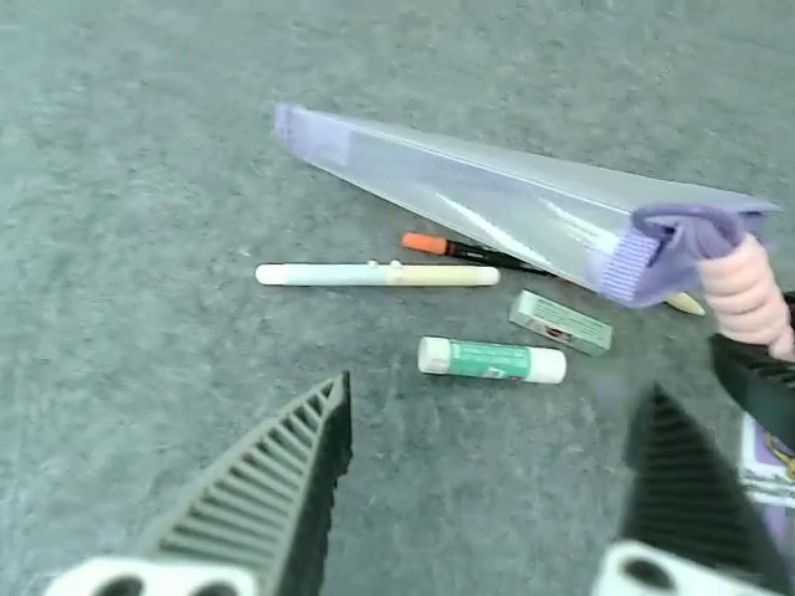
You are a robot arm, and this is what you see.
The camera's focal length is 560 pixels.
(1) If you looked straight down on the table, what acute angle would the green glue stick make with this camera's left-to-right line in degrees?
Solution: 2°
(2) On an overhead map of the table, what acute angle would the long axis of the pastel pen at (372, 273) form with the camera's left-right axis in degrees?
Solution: 4°
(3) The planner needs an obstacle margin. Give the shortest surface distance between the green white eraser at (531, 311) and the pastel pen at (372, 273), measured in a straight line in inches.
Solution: 0.6 inches
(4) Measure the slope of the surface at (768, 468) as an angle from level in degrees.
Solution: 0°
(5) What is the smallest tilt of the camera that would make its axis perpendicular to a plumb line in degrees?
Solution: 64°
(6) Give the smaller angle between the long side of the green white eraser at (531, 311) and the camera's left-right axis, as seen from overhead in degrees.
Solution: 21°
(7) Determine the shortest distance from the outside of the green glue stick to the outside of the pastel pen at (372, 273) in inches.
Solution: 1.3 inches
